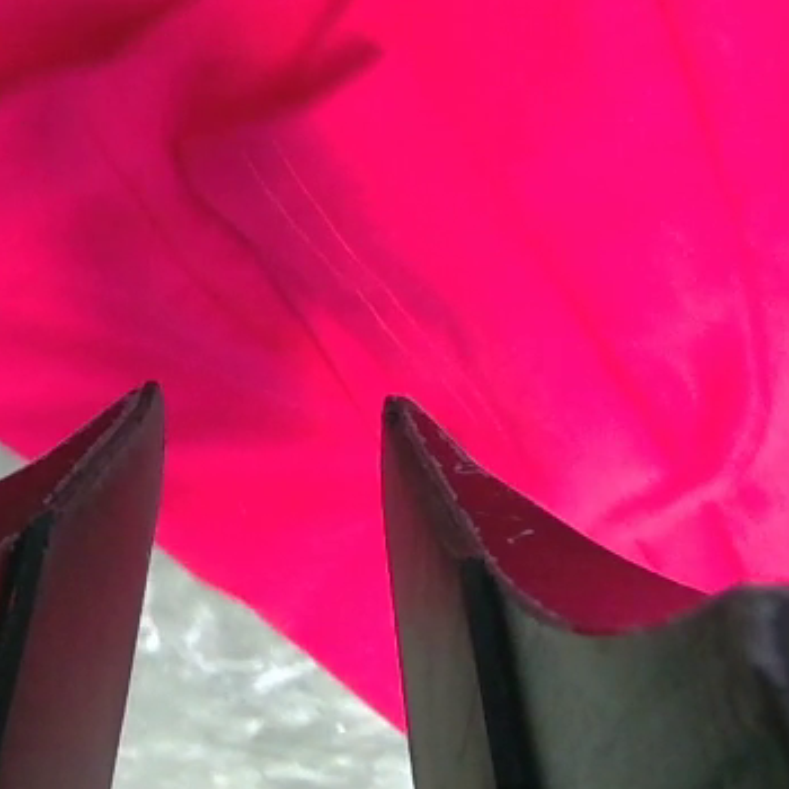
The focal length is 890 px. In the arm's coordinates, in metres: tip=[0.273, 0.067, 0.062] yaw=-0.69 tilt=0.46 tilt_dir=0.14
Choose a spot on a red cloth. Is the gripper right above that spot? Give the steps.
Red cloth: at (551, 104)
Spot straight below the gripper: (208, 277)
Gap right in the picture ≈ 0.074 m
Gap up in the picture ≈ 0.033 m
Picture right, in the arm's axes = (cos(yaw), sin(yaw)) = (cos(-0.69), sin(-0.69)) = (0.771, -0.637)
Picture up, in the arm's axes = (-sin(yaw), cos(yaw)) = (0.637, 0.771)
Move = gap right * picture right + gap up * picture up = 0.074 * (0.771, -0.637) + 0.033 * (0.637, 0.771) = (0.078, -0.022) m
Target = tip + move = (0.273, 0.067) + (0.078, -0.022) = (0.351, 0.045) m
Length of the move = sqrt(0.078^2 + (-0.022)^2) = 0.081 m
Lined up (within 0.02 m)? 0.081 >= 0.02, so no
